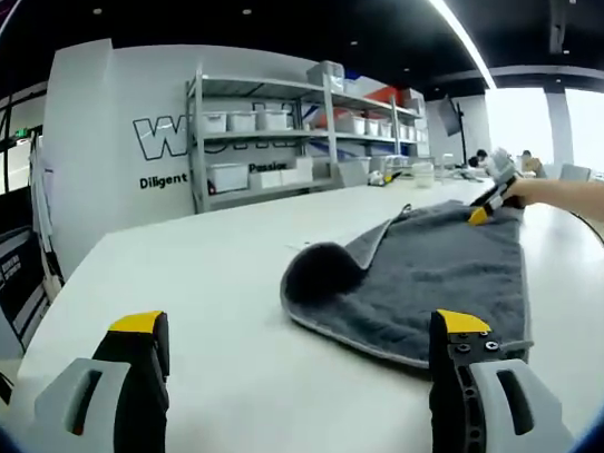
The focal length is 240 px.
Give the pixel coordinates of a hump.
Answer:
(321, 266)

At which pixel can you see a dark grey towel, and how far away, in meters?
[427,274], 0.258 meters

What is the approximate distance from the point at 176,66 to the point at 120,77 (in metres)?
0.670

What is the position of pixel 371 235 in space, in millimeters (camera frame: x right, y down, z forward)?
(117, 16, 388)

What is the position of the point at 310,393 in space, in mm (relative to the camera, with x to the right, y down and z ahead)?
(6, 116, 134)

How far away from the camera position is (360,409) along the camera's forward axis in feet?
0.378

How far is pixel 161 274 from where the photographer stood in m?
0.341

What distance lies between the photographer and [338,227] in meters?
0.543

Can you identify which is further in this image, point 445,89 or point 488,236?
point 445,89

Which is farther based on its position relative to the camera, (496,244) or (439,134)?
(439,134)

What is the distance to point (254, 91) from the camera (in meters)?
2.308

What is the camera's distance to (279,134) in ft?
7.338

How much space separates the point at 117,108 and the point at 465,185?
3.032m

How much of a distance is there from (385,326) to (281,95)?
9.654 feet

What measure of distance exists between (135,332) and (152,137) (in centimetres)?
259.6

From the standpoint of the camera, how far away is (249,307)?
0.250 meters

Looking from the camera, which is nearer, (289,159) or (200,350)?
(200,350)

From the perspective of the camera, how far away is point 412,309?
0.657 feet

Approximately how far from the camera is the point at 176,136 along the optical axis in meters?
2.131

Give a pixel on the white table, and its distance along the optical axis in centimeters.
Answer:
(204, 279), 32.0 centimeters
